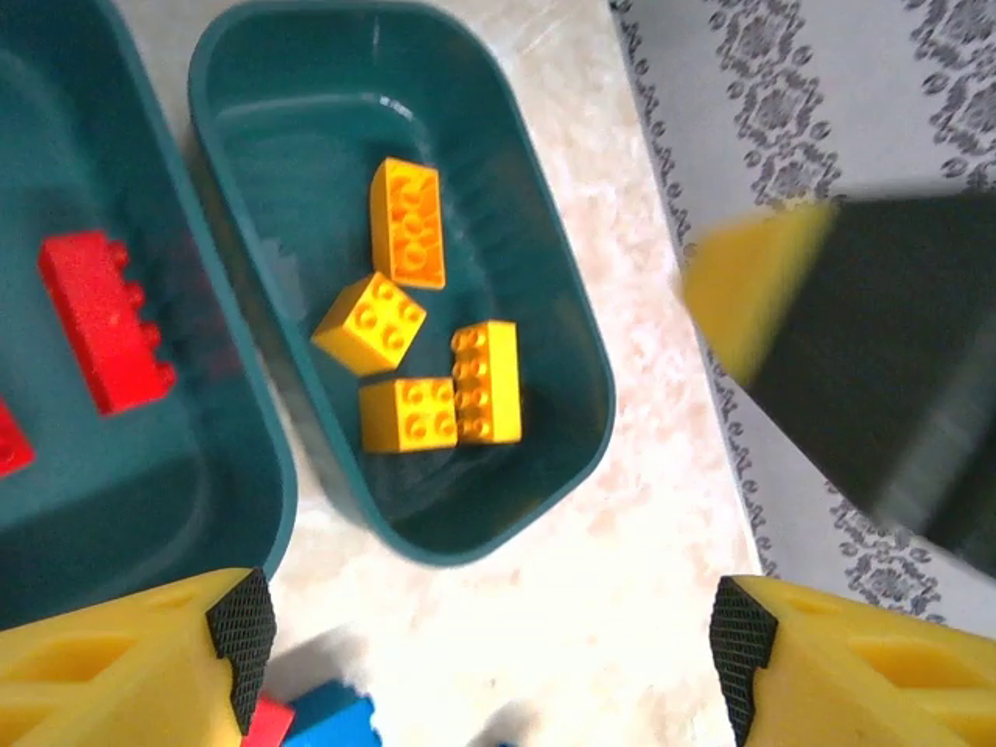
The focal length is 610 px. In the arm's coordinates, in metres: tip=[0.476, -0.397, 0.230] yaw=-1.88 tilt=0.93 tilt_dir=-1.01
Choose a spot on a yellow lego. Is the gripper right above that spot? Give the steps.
Yellow lego: pixel (368, 330)
Going straight down, the gripper lands at: (165, 540)
Offset right in the image ≈ 0.065 m
Offset up in the image ≈ 0.090 m
Image right, in the arm's axes = (cos(yaw), sin(yaw)) = (cos(-1.88), sin(-1.88)) = (-0.304, -0.953)
Image up, in the arm's axes = (-sin(yaw), cos(yaw)) = (0.953, -0.304)
Move = offset right × image right + offset up × image up = 0.065 × (-0.304, -0.953) + 0.090 × (0.953, -0.304) = (0.066, -0.089) m
Goal = tip + move = (0.476, -0.397) + (0.066, -0.089) = (0.542, -0.486) m
Length of the move = √(0.066² + (-0.089)²) = 0.111 m
Lined up (within 0.02 m)? 0.111 ≥ 0.02, so no
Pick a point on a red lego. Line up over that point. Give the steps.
Red lego: pixel (81, 265)
Going straight down, the gripper lands at: (165, 540)
Offset right in the image ≈ -0.043 m
Offset up in the image ≈ 0.096 m
Image right, in the arm's axes = (cos(yaw), sin(yaw)) = (cos(-1.88), sin(-1.88)) = (-0.304, -0.953)
Image up, in the arm's axes = (-sin(yaw), cos(yaw)) = (0.953, -0.304)
Move = offset right × image right + offset up × image up = -0.043 × (-0.304, -0.953) + 0.096 × (0.953, -0.304) = (0.105, 0.012) m
Goal = tip + move = (0.476, -0.397) + (0.105, 0.012) = (0.581, -0.385) m
Length of the move = √(0.105² + 0.012²) = 0.106 m
Lined up before moving (within 0.02 m)? 0.106 ≥ 0.02, so no
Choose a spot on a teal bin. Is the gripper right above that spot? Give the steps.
Teal bin: pixel (308, 92)
Going straight down, the gripper lands at: (165, 540)
Offset right in the image ≈ 0.040 m
Offset up in the image ≈ 0.214 m
Image right, in the arm's axes = (cos(yaw), sin(yaw)) = (cos(-1.88), sin(-1.88)) = (-0.304, -0.953)
Image up, in the arm's axes = (-sin(yaw), cos(yaw)) = (0.953, -0.304)
Move = offset right × image right + offset up × image up = 0.040 × (-0.304, -0.953) + 0.214 × (0.953, -0.304) = (0.192, -0.103) m
Goal = tip + move = (0.476, -0.397) + (0.192, -0.103) = (0.668, -0.500) m
Length of the move = √(0.192² + (-0.103)²) = 0.218 m
Lined up (within 0.02 m)? 0.218 ≥ 0.02, so no
